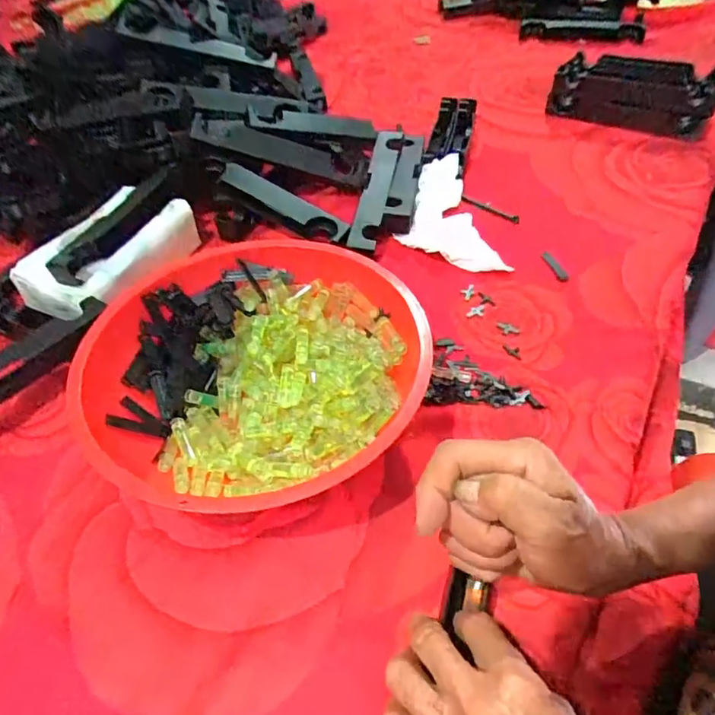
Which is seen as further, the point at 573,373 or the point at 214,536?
the point at 573,373

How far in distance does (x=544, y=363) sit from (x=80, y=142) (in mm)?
527

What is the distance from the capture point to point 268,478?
0.367 m

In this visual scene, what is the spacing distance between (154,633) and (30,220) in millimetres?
535

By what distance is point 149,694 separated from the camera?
0.297 metres

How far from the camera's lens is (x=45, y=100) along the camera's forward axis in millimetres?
577

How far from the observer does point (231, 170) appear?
60.3 centimetres

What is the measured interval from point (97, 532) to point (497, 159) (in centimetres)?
60.3

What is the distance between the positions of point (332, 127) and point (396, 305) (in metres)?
0.337

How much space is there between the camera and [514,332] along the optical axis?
495mm

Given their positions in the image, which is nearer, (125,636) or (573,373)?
(125,636)

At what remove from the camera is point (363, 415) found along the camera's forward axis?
39.0 centimetres

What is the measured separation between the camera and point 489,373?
18.14 inches

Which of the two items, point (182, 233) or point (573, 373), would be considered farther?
point (182, 233)

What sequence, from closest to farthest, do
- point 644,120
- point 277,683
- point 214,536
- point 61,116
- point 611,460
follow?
point 277,683 < point 214,536 < point 611,460 < point 61,116 < point 644,120

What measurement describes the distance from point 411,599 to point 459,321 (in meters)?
0.258

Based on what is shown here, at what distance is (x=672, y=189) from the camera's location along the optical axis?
0.652 meters

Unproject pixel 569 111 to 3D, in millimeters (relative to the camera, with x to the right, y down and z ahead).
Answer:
(295, -343, 764)

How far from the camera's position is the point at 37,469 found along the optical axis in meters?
0.405

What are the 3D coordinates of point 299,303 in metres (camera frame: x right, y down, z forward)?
(-0.050, -0.047, 0.476)

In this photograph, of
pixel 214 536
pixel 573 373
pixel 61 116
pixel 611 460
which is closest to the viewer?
pixel 214 536

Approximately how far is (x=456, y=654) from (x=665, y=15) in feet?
3.618

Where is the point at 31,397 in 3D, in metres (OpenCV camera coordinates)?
(-0.269, 0.033, 0.452)
